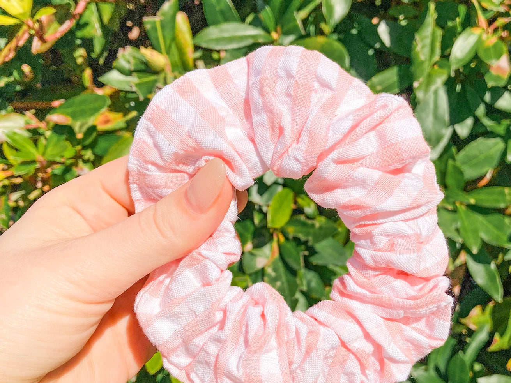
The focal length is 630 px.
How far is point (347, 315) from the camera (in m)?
0.225
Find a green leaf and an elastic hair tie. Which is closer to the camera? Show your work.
Green leaf: pixel (426, 46), depth ≈ 23.5 cm
Elastic hair tie: pixel (343, 178), depth ≈ 21.0 cm
Comparison: 21.0 < 23.5
Closer to the camera: elastic hair tie
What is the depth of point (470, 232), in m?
0.261
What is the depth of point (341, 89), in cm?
20.7
